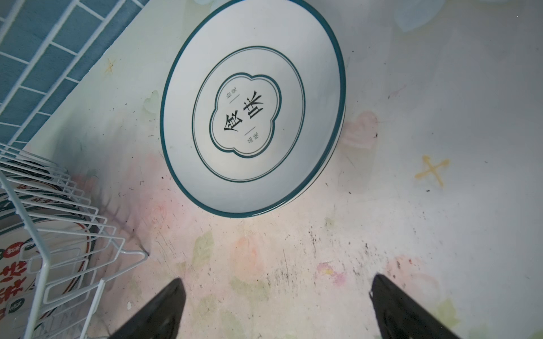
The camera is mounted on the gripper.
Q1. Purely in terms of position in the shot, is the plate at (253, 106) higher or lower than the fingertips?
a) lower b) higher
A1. b) higher

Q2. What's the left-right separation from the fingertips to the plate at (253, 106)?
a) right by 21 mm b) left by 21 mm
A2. b) left by 21 mm

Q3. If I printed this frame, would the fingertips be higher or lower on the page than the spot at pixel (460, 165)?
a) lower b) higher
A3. a) lower

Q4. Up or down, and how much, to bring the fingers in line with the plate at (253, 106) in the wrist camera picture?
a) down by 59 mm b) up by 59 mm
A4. b) up by 59 mm

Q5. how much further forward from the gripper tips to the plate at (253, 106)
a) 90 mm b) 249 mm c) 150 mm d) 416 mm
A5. c) 150 mm

